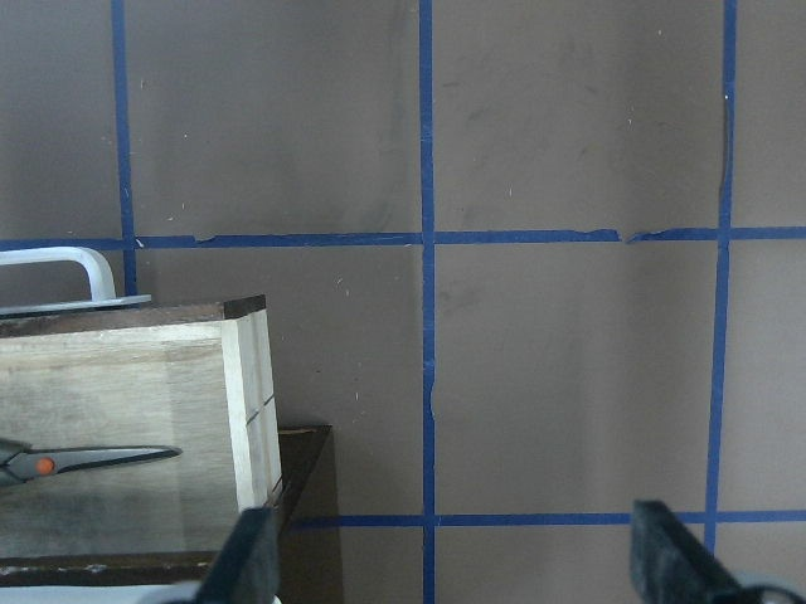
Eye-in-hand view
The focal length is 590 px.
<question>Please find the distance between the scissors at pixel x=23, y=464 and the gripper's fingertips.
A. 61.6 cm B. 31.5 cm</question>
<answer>B</answer>
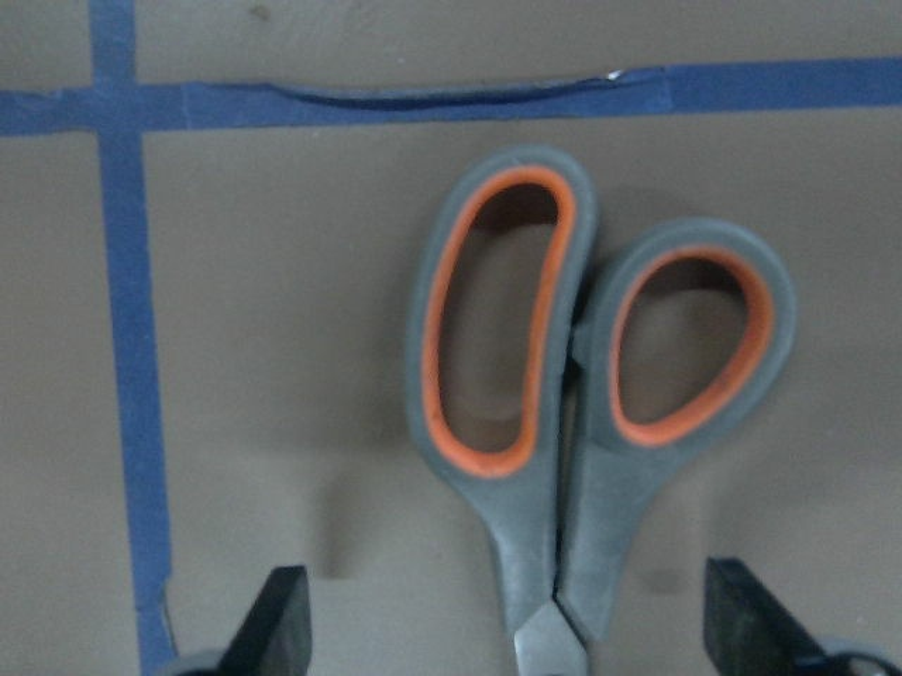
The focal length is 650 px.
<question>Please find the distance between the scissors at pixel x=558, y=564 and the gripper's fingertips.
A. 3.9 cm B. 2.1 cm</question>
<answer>B</answer>
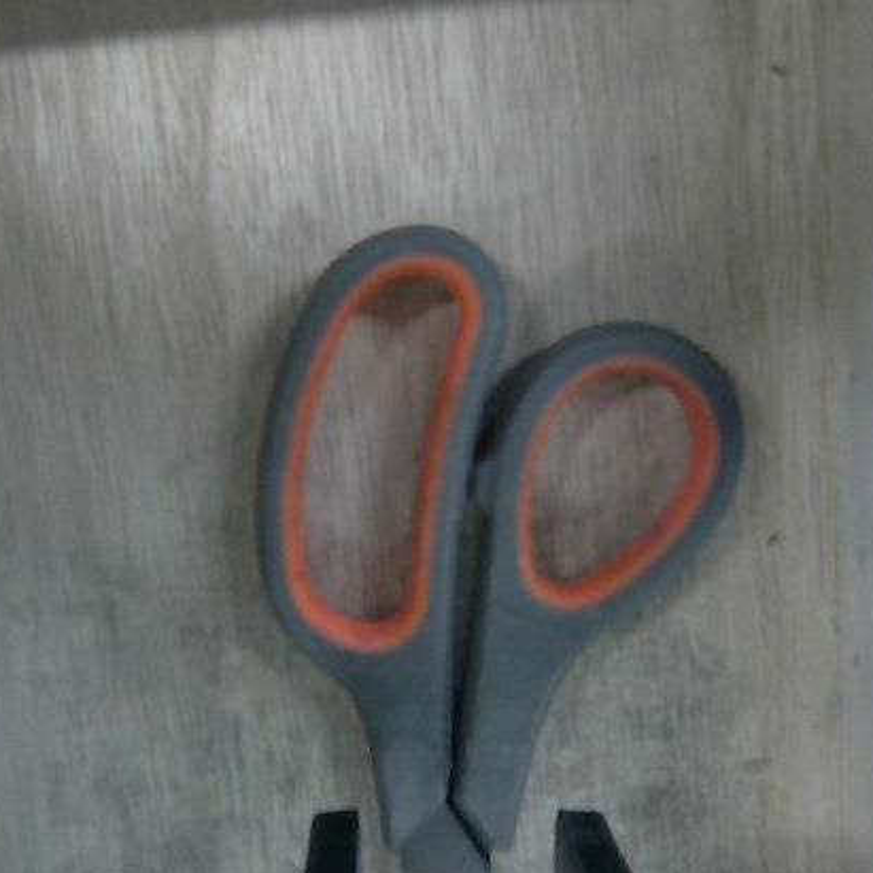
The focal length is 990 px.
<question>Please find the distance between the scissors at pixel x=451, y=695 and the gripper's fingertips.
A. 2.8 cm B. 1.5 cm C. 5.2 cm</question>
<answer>A</answer>
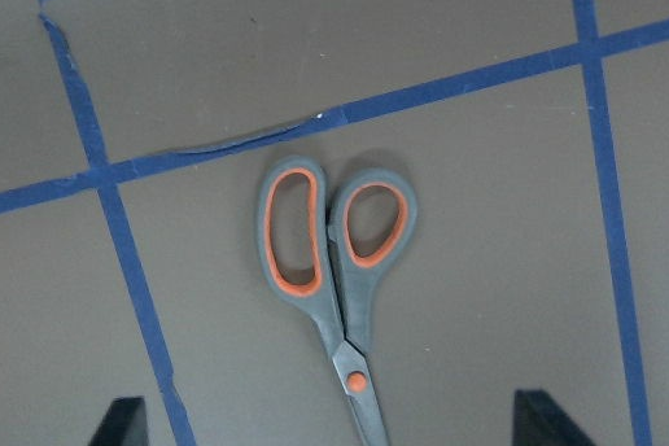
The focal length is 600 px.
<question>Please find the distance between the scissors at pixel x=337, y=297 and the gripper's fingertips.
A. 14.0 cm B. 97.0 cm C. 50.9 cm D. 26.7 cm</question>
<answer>A</answer>
